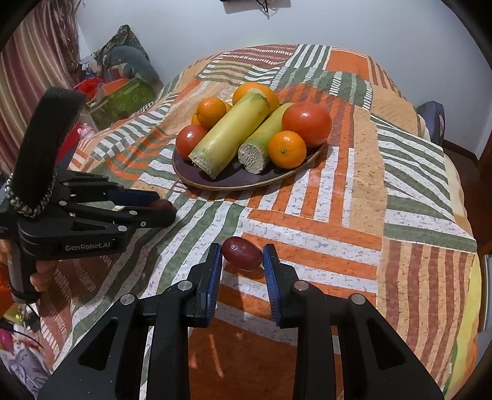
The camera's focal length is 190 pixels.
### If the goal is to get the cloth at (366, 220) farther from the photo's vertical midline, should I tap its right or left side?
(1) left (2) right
1

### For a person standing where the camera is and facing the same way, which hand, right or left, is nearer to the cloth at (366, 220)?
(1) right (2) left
1

